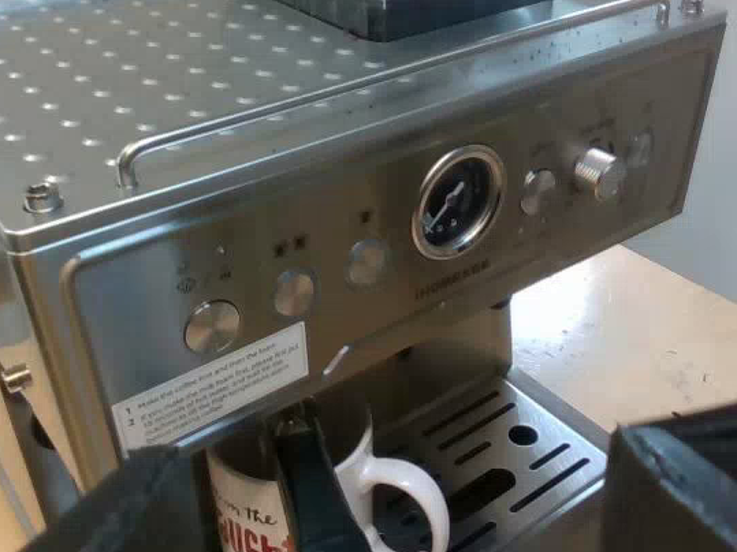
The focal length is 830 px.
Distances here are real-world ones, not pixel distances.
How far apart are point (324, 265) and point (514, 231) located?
95mm

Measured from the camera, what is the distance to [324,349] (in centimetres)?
29.7

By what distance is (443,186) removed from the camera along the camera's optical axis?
302 mm

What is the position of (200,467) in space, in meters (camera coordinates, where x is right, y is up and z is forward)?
(-0.088, -0.101, 0.433)

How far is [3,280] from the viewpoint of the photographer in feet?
0.793

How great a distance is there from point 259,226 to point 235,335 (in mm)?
38

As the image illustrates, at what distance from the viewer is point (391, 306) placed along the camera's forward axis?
310mm

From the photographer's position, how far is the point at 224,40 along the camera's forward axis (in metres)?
0.332

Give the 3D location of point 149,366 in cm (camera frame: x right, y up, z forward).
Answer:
(-6.6, -2.8, 25.2)

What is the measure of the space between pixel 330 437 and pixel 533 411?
19.6 cm

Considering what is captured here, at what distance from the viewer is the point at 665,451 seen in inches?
4.10

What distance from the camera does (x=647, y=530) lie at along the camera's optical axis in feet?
0.328

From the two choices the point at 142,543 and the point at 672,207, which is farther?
the point at 672,207

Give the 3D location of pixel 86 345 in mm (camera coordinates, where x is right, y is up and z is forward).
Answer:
(-79, -20, 234)

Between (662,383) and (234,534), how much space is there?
1.270ft

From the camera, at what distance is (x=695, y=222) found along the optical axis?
1601mm

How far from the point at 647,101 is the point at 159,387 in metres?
0.230

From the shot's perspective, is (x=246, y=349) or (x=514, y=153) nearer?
(x=246, y=349)

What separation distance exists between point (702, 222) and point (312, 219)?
4.840ft

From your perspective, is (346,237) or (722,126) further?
(722,126)

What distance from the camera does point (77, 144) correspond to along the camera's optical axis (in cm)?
25.6

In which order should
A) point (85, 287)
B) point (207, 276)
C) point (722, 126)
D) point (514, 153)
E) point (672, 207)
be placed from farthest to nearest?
1. point (722, 126)
2. point (672, 207)
3. point (514, 153)
4. point (207, 276)
5. point (85, 287)

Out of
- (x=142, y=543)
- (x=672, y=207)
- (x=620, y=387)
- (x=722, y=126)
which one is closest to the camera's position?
(x=142, y=543)
